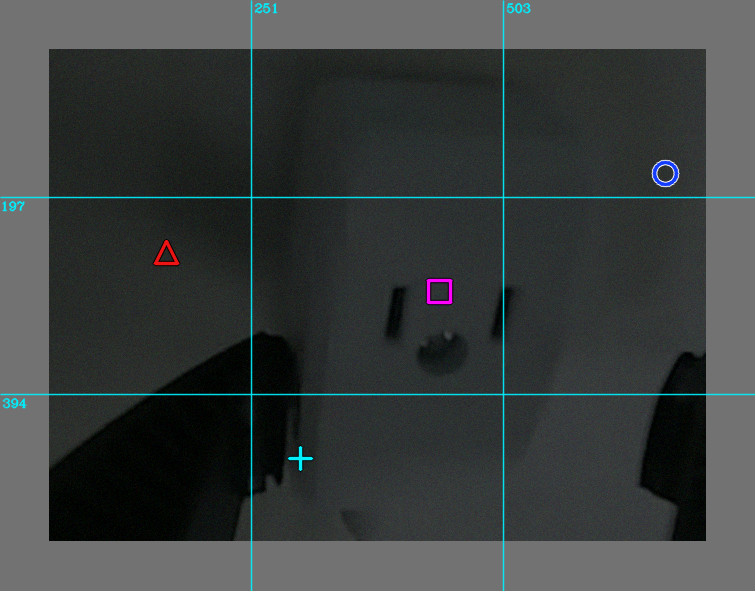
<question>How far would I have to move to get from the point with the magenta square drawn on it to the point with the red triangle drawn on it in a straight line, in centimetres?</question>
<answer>~4.1 cm</answer>
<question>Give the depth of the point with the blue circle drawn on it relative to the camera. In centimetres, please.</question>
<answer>~12.7 cm</answer>
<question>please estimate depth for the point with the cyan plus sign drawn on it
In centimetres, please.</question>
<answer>~12.6 cm</answer>
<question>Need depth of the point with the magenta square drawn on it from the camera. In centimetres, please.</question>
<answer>~11.4 cm</answer>
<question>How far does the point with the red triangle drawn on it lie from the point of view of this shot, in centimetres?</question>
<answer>~13.3 cm</answer>
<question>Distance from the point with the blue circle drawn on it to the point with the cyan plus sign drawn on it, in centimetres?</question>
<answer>~5.8 cm</answer>
